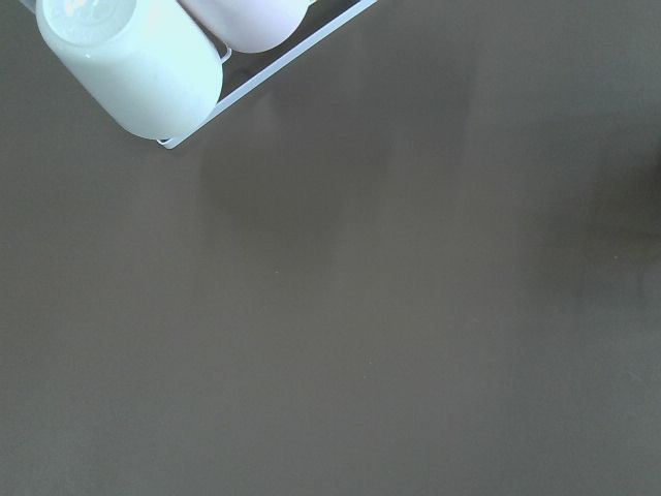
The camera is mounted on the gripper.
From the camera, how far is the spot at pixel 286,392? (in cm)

36.3

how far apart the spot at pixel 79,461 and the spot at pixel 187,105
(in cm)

28.1

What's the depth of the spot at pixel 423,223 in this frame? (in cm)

36.8

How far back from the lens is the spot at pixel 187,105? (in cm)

26.8

